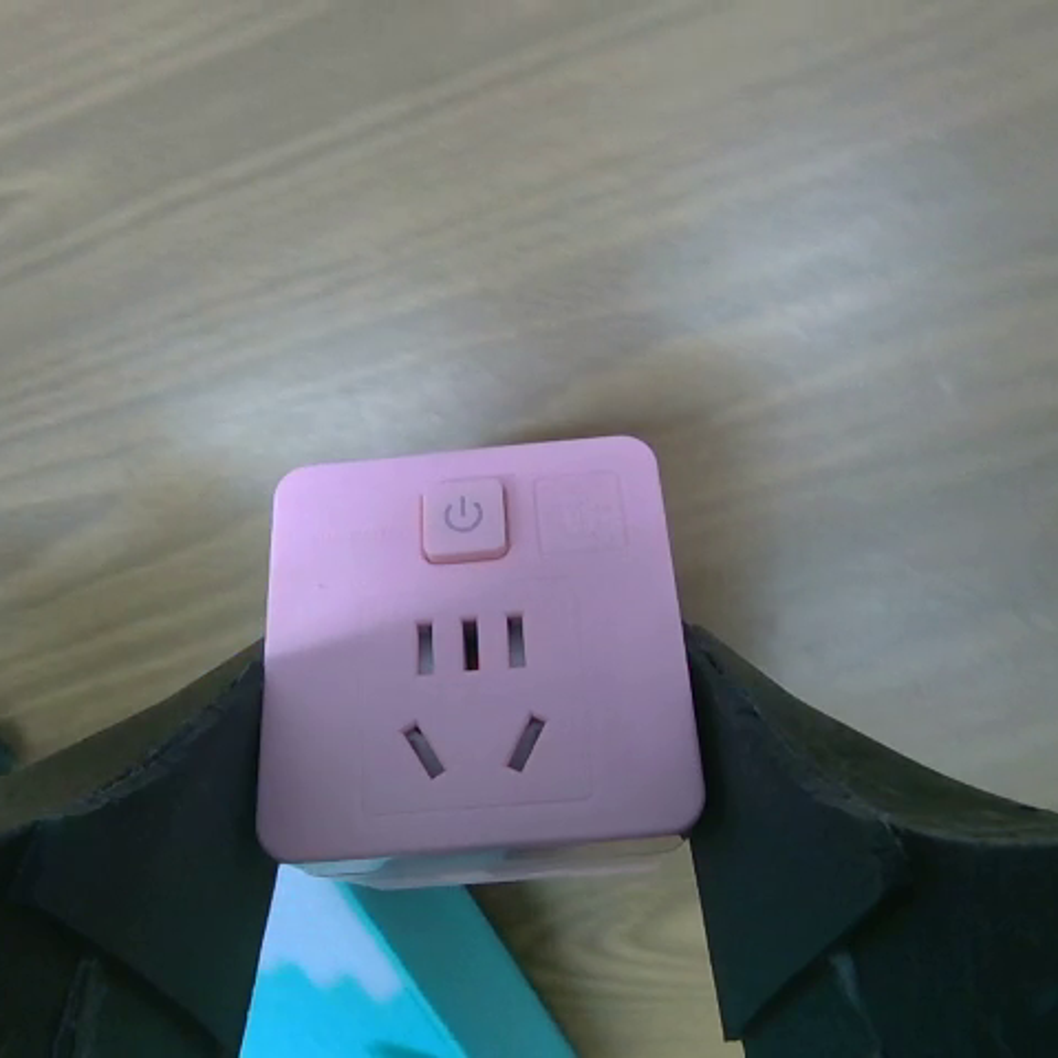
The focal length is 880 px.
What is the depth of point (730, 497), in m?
0.189
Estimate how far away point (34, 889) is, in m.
0.067
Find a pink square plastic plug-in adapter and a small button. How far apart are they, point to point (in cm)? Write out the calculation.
Pink square plastic plug-in adapter: at (479, 715), depth ≈ 11.7 cm
Small button: at (463, 512), depth ≈ 12.6 cm
Difference across the image ≈ 2.8 cm
Depth difference = 12.6 − 11.7 = 0.9 cm
Straight-line distance = √(difference across the image² + depth difference²) = √(2.8² + 0.9²) = 2.9 cm
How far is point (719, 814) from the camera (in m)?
0.111
